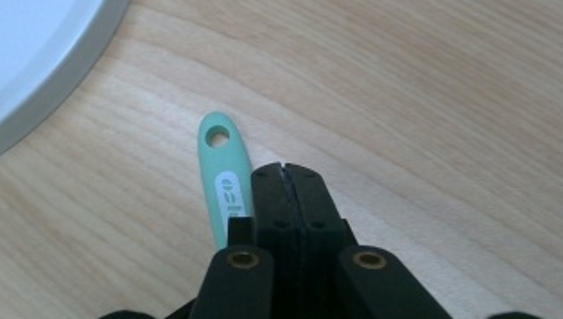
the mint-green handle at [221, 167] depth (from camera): 4.2 in
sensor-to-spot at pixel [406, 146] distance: 4.8 in
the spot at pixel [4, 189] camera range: 4.9 in
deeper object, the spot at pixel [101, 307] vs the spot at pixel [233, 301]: the spot at pixel [101, 307]
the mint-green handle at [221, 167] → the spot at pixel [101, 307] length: 2.2 in
